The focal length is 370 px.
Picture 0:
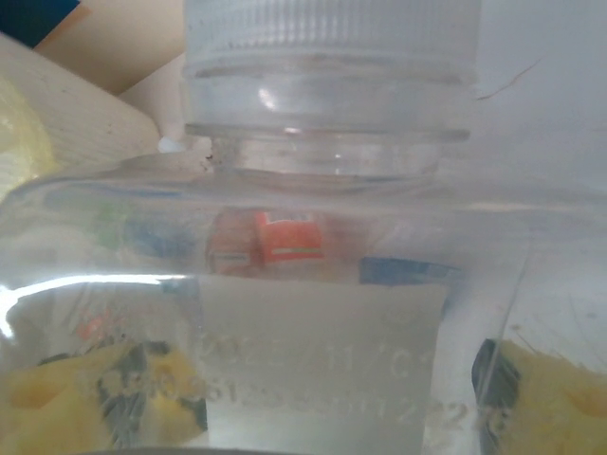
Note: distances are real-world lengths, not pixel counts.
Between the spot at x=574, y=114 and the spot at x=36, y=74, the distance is 20in.
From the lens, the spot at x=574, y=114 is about 10in away.
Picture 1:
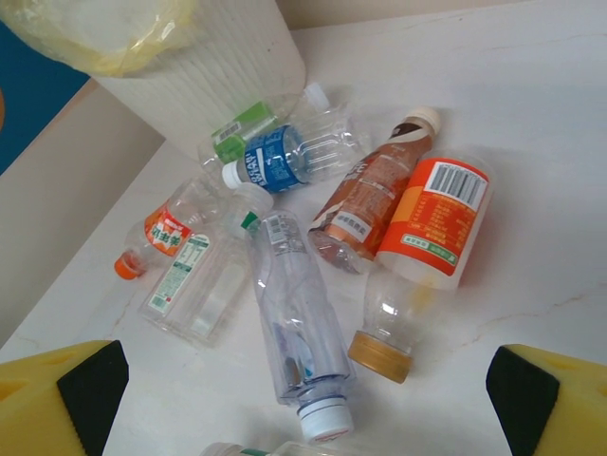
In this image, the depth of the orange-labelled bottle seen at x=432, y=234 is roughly 9in.
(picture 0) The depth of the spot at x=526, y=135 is 10in.
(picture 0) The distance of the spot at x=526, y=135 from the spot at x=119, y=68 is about 23in.
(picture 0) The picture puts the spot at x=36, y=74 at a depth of 16in.
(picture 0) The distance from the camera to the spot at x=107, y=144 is 18in.
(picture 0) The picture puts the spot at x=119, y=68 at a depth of 24in.
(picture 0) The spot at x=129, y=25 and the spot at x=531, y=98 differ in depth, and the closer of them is the spot at x=531, y=98.
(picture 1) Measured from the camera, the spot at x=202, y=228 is 15in away.
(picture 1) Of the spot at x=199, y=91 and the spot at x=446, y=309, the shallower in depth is the spot at x=446, y=309.
